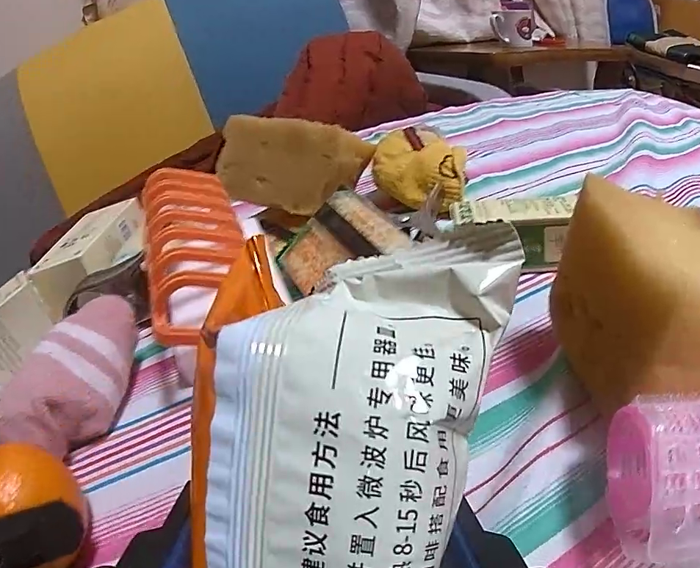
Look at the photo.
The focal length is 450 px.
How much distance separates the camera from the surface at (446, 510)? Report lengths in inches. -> 3.0 in
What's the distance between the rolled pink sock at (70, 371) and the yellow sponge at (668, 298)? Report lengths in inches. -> 8.6 in
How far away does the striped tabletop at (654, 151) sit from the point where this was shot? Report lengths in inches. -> 13.3 in
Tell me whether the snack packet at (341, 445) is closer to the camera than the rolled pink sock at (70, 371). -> Yes
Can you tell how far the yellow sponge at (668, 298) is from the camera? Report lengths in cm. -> 9.8 cm
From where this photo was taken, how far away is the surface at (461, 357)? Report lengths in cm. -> 8.3 cm
